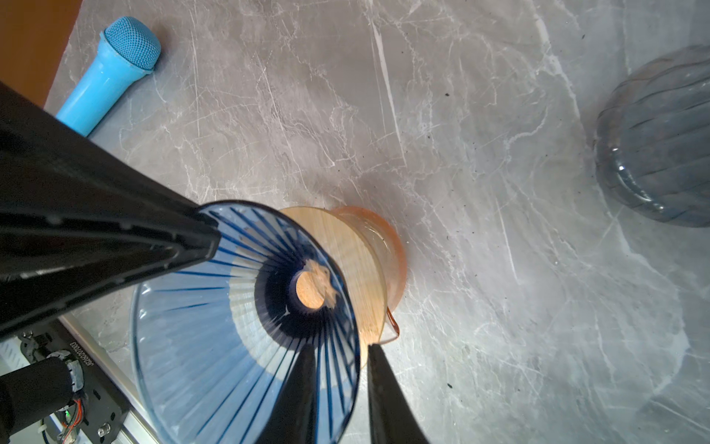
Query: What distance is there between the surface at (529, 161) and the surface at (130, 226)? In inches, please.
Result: They're about 10.0 in apart.
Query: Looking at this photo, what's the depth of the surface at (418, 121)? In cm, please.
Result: Roughly 22.7 cm from the viewpoint.
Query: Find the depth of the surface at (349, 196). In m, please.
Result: Close to 0.242 m.
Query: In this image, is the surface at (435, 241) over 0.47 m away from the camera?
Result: nope
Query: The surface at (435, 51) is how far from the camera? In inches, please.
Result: The camera is 8.8 in from the surface at (435, 51).
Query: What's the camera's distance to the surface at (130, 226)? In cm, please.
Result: Close to 7.8 cm.
